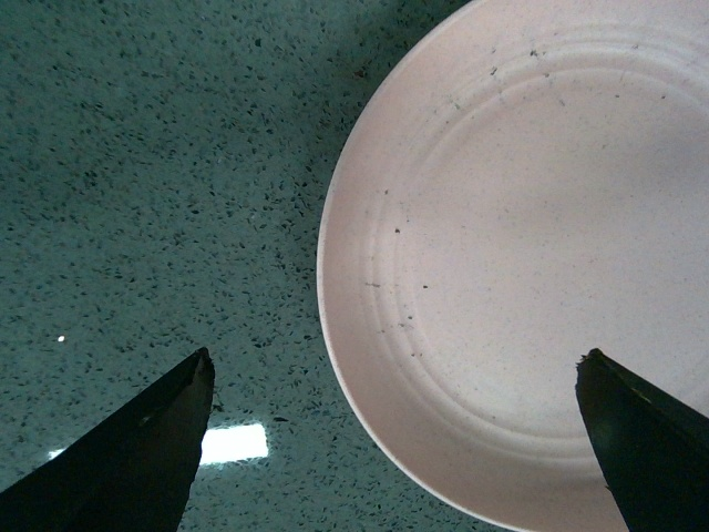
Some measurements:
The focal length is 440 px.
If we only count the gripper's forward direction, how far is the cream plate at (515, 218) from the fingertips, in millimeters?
93 mm

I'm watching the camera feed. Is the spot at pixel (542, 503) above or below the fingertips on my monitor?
below

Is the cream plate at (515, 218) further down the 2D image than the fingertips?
no

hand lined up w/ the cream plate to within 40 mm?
no

